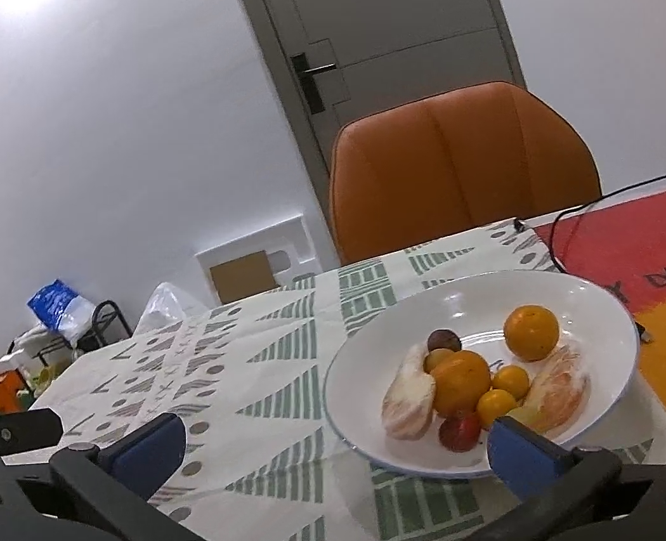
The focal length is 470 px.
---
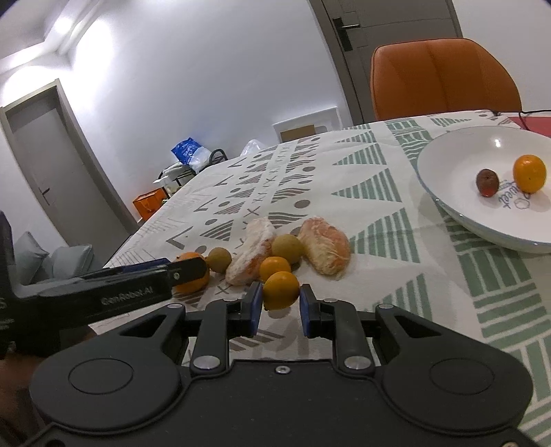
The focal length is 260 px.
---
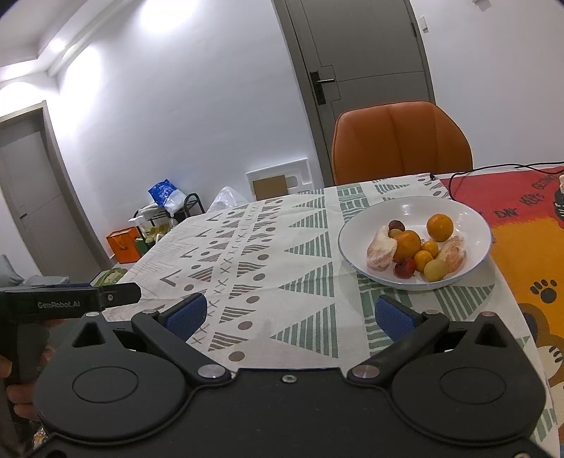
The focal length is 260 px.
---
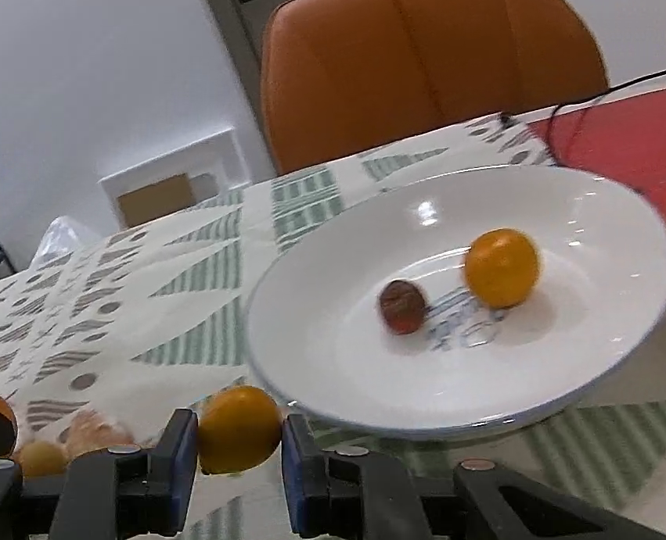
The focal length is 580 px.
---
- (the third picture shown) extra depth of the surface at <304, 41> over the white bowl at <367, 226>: 98 cm
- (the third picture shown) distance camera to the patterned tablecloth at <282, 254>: 41 cm
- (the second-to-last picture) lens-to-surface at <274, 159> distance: 180 cm
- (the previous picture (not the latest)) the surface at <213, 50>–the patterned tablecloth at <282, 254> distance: 174 cm
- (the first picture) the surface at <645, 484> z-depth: 7 cm
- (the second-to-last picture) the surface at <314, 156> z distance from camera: 175 cm
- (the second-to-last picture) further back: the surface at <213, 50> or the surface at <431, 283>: the surface at <213, 50>
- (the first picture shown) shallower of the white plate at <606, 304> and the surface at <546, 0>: the white plate at <606, 304>
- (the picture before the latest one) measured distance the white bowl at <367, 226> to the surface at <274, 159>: 152 cm
